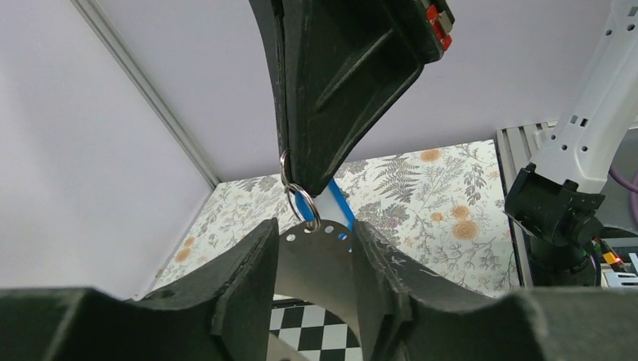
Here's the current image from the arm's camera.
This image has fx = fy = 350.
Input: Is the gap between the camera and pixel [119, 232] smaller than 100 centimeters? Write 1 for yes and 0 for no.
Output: 1
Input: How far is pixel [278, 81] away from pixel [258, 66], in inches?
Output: ~25.1 inches
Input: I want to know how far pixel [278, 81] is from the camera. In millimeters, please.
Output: ~146 millimeters
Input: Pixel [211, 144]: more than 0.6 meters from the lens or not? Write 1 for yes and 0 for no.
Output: 1
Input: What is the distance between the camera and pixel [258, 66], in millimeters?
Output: ~743 millimeters
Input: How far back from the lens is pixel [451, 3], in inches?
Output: ~22.8 inches
